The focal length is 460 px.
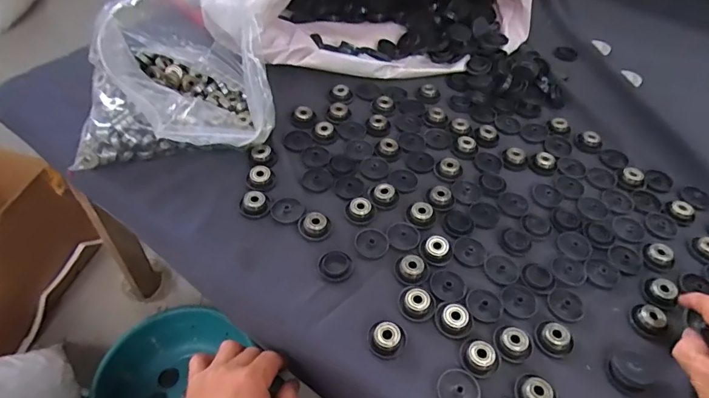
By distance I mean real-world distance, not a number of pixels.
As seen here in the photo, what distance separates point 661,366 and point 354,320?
0.858ft

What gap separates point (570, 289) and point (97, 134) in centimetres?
50.7

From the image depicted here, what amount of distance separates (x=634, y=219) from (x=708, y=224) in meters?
0.080

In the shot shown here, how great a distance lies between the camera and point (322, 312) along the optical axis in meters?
0.412

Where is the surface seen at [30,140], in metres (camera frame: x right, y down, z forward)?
(-0.441, -0.080, 0.629)

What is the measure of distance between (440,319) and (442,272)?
0.155 ft

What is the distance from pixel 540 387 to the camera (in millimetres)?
368

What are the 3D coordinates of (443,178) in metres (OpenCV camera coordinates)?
(0.102, -0.024, 0.528)

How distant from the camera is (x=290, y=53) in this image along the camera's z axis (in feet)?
1.945

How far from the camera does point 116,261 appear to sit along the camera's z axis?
3.110 ft

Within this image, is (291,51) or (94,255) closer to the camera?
(291,51)

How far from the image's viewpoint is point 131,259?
34.22 inches

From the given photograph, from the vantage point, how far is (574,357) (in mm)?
397

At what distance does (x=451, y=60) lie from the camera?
0.674m

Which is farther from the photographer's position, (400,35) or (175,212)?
(400,35)

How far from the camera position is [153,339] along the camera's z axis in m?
0.819

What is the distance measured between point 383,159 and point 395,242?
0.122 metres

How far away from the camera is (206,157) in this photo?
0.527m

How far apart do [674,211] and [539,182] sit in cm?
14.7

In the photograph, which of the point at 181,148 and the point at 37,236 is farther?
the point at 37,236

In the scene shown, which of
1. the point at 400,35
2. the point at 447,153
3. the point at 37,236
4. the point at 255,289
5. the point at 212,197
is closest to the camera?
the point at 255,289

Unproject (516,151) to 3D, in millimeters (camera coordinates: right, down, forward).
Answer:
(193, -56, 551)

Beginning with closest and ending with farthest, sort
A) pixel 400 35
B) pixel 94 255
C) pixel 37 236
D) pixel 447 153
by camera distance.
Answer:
pixel 447 153
pixel 400 35
pixel 37 236
pixel 94 255
